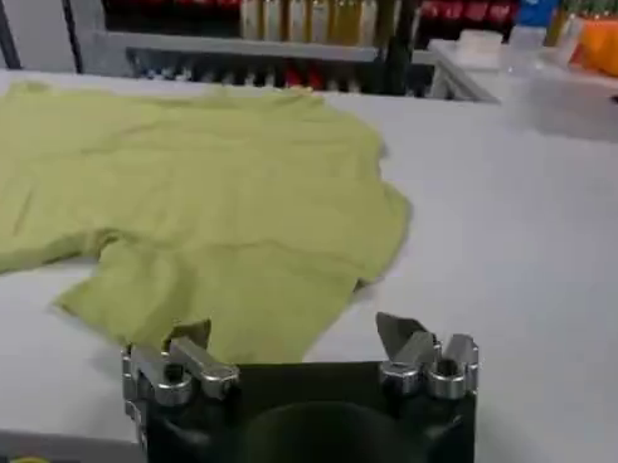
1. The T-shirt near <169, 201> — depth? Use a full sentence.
Looking through the camera, the T-shirt near <169, 201> is about 14.7 in away.
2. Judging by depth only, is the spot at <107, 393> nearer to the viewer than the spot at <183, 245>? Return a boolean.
true
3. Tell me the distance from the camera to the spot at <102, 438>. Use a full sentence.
The spot at <102, 438> appears at a camera distance of 7.7 in.
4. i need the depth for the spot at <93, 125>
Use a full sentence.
The distance from the camera to the spot at <93, 125> comes out to 19.9 in.
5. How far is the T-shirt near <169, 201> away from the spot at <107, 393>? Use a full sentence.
The distance separating the T-shirt near <169, 201> and the spot at <107, 393> is roughly 7.7 in.
